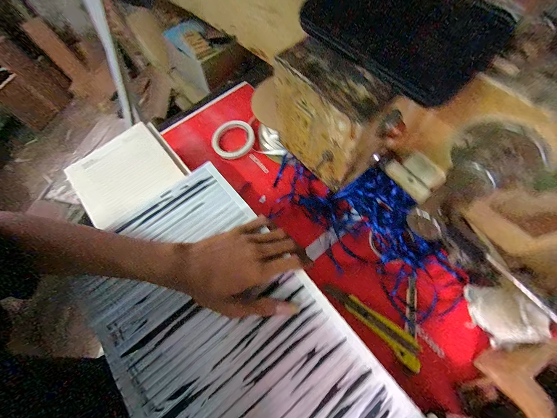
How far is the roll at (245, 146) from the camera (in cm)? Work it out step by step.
Edges: (211, 139), (255, 139)
Physical span parallel to the image plane ~ 10.5 cm
Apparent span = 255 - 211 = 44 px
Focal length ~ 240 px
Distance = focal length * physical span / apparent span = 240 * 10.5 / 44 = 57.3 cm
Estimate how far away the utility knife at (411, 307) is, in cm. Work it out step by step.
Edges: (412, 276), (410, 333)
Physical span parallel to the image plane ~ 9.8 cm
Apparent span = sqrt((412 - 410)**2 + (333 - 276)**2) = 57 px
Distance = focal length * physical span / apparent span = 240 * 9.8 / 57 = 41.3 cm
